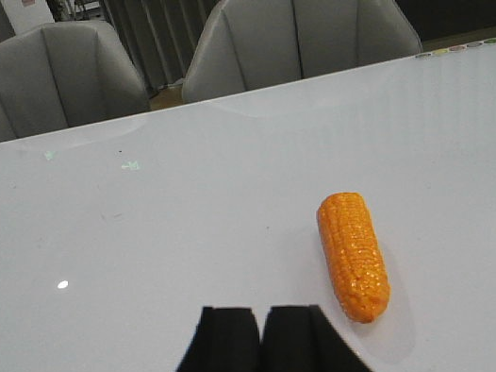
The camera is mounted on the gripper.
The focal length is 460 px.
Operator: narrower than 3.5 inches, the corn located at 355,259? Return a boolean.
Robot: true
